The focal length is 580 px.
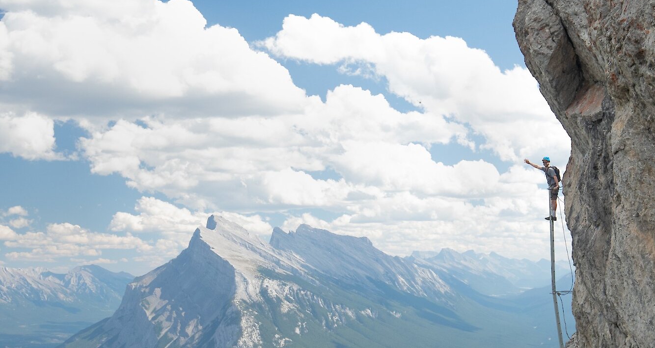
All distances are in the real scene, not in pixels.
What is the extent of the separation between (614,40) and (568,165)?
41.0 feet

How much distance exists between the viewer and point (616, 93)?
18.4 metres

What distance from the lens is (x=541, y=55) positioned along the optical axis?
2198 cm

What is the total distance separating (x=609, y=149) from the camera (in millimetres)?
19988

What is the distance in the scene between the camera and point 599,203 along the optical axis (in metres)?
21.8

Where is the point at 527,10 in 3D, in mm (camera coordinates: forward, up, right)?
(22484, 6511, 8129)

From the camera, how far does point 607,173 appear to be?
67.1 ft

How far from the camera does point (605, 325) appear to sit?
75.0 feet

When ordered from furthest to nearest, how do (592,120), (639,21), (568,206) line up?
(568,206) > (592,120) > (639,21)

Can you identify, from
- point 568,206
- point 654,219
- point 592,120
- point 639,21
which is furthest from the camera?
point 568,206

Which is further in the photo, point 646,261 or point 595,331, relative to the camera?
point 595,331

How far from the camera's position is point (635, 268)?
62.2ft

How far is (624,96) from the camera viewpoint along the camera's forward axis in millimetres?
18086

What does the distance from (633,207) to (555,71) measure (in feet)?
21.0

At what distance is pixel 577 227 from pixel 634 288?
5.16 metres

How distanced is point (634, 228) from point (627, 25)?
23.1 ft

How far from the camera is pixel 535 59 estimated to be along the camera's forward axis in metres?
22.4

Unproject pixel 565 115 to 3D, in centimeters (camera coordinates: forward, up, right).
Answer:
(2353, 244, 1013)

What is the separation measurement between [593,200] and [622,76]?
6.71m

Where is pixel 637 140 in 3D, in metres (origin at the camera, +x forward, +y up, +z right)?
(17.78, 1.08, 9.99)

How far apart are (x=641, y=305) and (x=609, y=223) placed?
3556 mm

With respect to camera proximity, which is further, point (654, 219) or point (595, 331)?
point (595, 331)

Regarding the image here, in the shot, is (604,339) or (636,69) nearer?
(636,69)
